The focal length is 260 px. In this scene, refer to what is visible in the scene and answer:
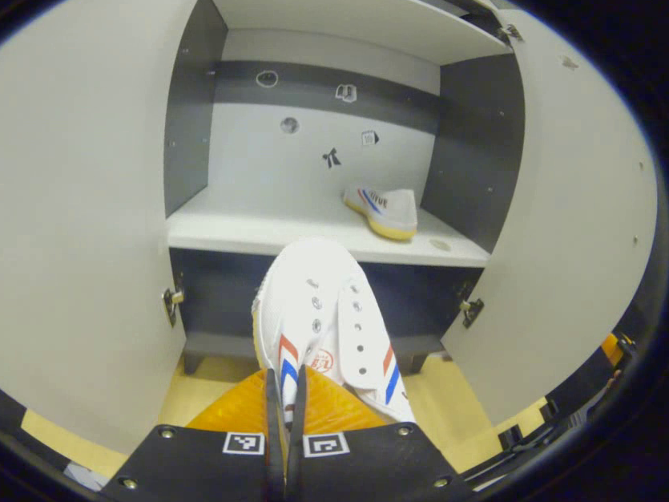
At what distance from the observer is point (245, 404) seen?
0.284 ft

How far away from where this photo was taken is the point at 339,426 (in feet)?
0.256

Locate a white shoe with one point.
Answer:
(326, 321)

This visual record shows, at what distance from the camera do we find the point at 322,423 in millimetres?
79

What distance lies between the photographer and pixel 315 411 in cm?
8.7
